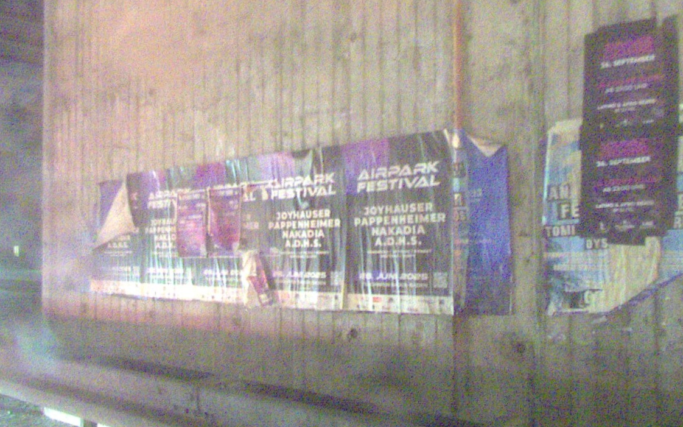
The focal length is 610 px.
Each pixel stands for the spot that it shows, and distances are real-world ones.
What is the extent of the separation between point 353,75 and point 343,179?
526 millimetres

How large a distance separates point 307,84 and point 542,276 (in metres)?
1.56

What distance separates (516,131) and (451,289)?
28.5 inches

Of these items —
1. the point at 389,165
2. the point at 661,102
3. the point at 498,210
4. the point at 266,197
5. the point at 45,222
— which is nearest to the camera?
the point at 661,102

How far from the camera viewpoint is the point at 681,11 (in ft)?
7.62

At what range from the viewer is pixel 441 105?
286 centimetres

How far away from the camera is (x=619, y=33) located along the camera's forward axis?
96.1 inches

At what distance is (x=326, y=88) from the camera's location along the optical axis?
3271 mm

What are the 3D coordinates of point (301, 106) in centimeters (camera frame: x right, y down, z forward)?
(-22, -57, 334)

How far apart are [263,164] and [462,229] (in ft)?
4.02

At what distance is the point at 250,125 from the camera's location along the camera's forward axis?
11.6 feet

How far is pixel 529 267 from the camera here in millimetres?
2637

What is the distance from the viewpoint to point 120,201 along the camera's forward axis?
4.16 metres

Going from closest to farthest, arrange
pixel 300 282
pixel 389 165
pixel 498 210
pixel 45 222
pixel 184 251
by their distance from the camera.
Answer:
1. pixel 498 210
2. pixel 389 165
3. pixel 300 282
4. pixel 184 251
5. pixel 45 222

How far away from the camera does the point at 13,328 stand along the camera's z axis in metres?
11.1

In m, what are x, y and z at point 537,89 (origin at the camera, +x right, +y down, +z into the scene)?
(0.82, -0.51, 2.68)

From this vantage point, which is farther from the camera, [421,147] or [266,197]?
[266,197]

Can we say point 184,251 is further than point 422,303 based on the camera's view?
Yes

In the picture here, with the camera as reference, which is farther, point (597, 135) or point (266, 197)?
point (266, 197)

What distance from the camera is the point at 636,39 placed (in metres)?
2.42

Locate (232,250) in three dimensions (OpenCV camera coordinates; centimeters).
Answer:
(-65, 21, 358)

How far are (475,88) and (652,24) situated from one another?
2.31 ft

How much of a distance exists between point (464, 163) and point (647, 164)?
2.38 ft
